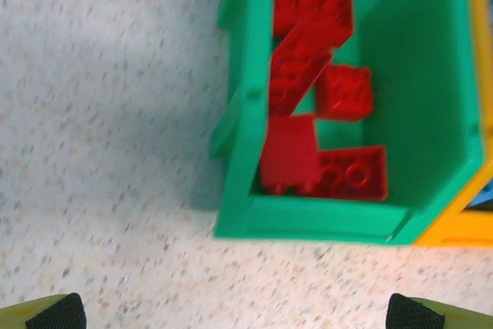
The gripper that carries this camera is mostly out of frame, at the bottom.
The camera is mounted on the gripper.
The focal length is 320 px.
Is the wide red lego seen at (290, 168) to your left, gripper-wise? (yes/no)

No.

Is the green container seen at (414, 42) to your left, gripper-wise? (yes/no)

No.

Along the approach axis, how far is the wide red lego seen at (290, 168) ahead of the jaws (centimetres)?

9.3

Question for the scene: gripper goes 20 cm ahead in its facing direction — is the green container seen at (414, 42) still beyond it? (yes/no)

No.

